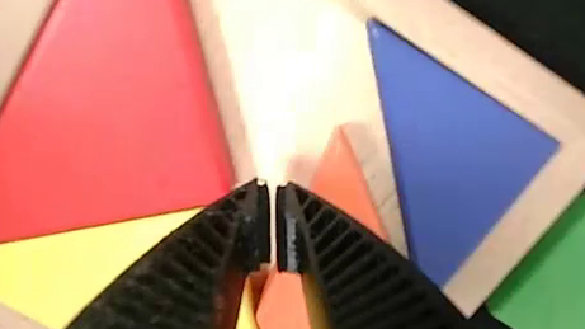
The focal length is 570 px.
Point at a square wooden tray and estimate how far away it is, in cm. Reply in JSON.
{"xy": [487, 56], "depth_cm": 11.9}
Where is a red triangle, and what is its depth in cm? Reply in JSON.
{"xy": [102, 108], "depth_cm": 12.4}
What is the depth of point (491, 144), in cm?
12.5
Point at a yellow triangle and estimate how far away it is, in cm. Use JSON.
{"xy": [51, 266], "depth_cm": 13.6}
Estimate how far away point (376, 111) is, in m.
0.128
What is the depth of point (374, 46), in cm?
12.0
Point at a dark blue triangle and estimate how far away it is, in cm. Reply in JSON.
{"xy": [449, 146], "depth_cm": 12.6}
